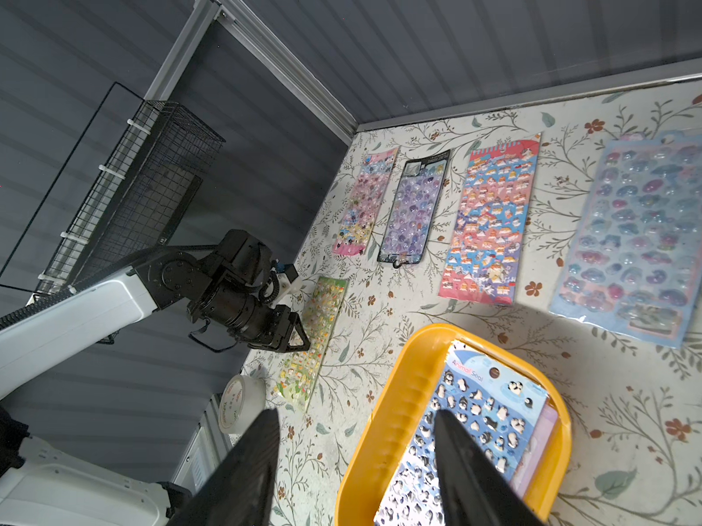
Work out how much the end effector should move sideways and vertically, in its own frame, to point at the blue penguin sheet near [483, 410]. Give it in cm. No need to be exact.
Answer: Right: 12 centimetres, then down: 17 centimetres.
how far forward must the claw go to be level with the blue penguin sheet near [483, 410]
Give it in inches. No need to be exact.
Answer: Around 5 inches.
